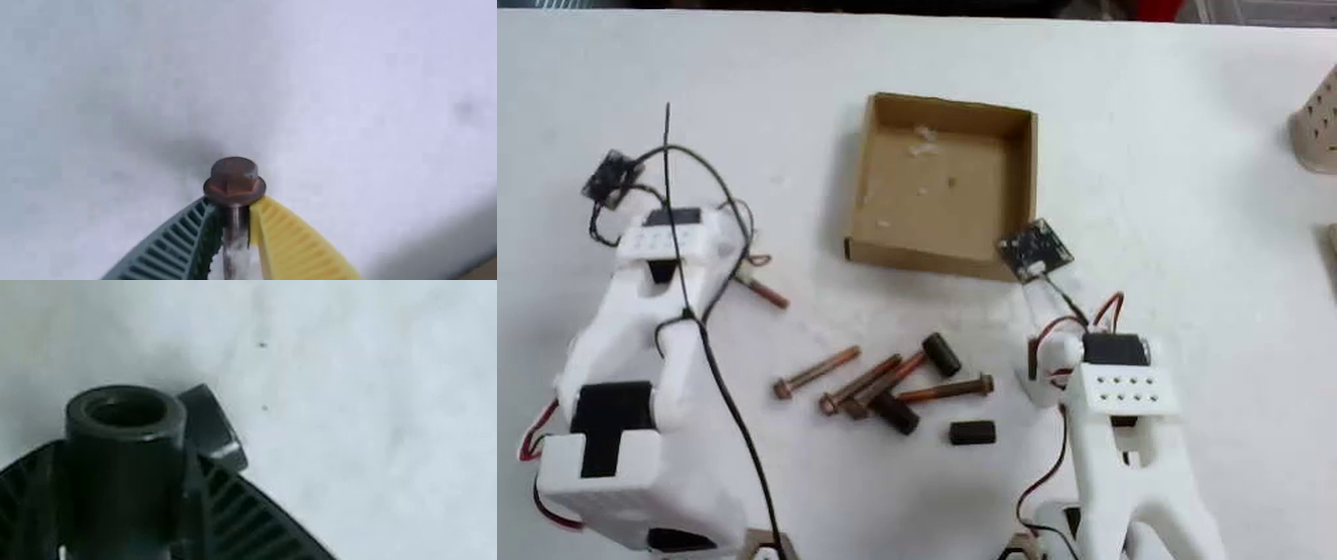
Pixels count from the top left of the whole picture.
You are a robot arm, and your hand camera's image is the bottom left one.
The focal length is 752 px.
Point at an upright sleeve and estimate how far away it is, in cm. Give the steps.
Position in the image: (121, 541)
Opposite edges: (75, 504), (182, 505)
Apparent size = √((182 - 75)² + (505 - 504)²) = 107 px
True size ≈ 1.8 cm
Depth = focal length · true size / apparent size = 752 · 1.8 / 107 = 12.7 cm
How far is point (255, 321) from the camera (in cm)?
14.5
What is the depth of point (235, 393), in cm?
14.7
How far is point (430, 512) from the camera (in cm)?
15.7
